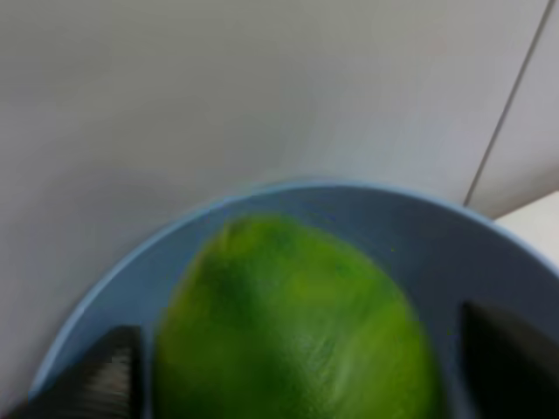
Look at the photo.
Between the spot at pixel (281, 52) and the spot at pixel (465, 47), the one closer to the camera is the spot at pixel (281, 52).
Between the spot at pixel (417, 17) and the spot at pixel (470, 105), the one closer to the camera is the spot at pixel (417, 17).
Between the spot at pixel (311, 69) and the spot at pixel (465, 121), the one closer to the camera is the spot at pixel (311, 69).
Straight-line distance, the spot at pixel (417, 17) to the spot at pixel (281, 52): 51 mm.
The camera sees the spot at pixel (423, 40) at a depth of 185 mm.
